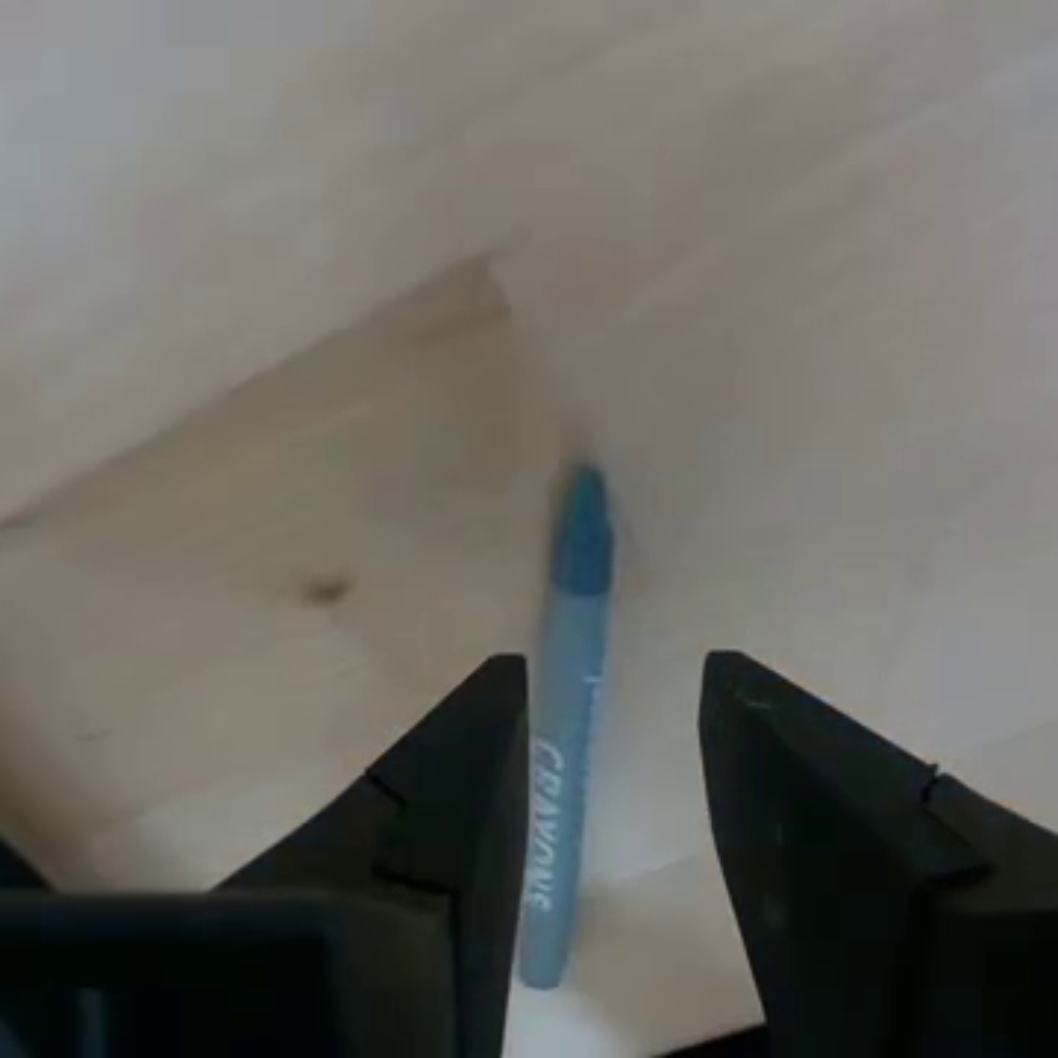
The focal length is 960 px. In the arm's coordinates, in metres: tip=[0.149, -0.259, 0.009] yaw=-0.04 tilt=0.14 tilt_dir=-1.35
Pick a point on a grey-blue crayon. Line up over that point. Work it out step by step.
Grey-blue crayon: pixel (565, 706)
Going straight down, the gripper lands at: (592, 619)
Gap right in the picture ≈ -0.003 m
Gap up in the picture ≈ -0.014 m
Picture right, in the arm's axes = (cos(yaw), sin(yaw)) = (cos(-0.04), sin(-0.04)) = (0.999, -0.040)
Picture up, in the arm's axes = (-sin(yaw), cos(yaw)) = (0.040, 0.999)
Move = gap right * picture right + gap up * picture up = -0.003 * (0.999, -0.040) + (-0.014) * (0.040, 0.999) = (-0.004, -0.014) m
Target = tip + move = (0.149, -0.259) + (-0.004, -0.014) = (0.145, -0.273) m
Distance to move = sqrt((-0.004)^2 + (-0.014)^2) = 0.015 m
Already lined up (within 0.02 m)? 0.015 < 0.02, so yes
